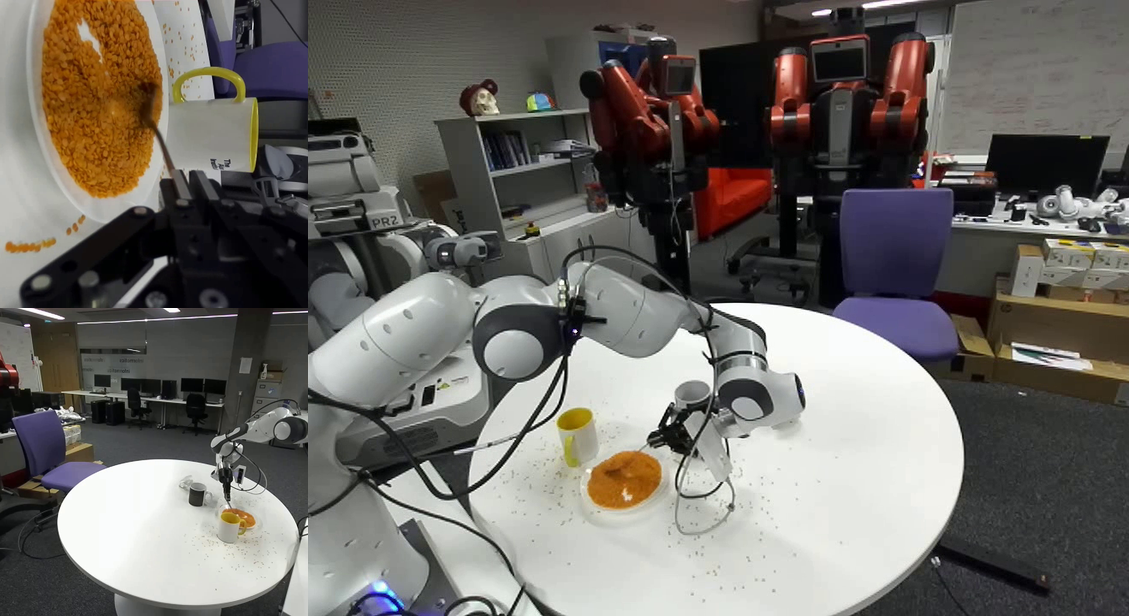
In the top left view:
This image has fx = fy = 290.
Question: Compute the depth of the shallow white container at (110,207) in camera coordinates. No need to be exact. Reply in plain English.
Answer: Maybe 204mm.

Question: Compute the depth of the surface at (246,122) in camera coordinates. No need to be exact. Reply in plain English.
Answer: Maybe 291mm.

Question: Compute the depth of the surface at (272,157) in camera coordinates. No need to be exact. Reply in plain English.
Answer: Maybe 1504mm.

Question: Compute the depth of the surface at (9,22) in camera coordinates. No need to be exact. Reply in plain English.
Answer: Maybe 135mm.

